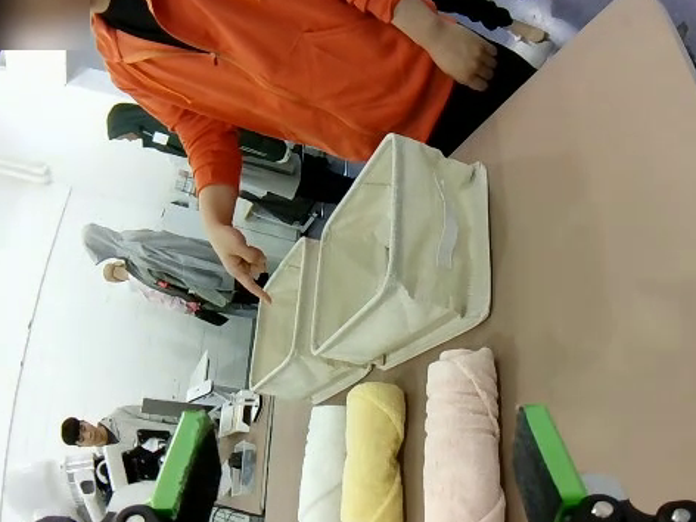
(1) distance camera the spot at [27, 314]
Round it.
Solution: 450 cm
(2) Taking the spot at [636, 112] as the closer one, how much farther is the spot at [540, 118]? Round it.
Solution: 14 cm
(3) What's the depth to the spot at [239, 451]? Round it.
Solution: 236 cm
